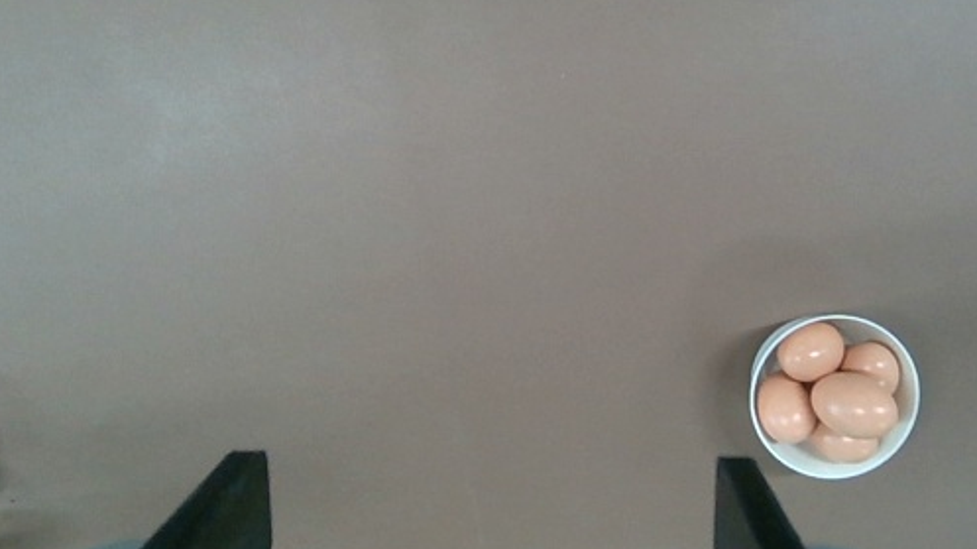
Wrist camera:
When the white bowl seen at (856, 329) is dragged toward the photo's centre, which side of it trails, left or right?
right
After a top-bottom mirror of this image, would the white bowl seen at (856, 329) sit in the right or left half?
right
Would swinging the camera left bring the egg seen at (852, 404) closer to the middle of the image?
no
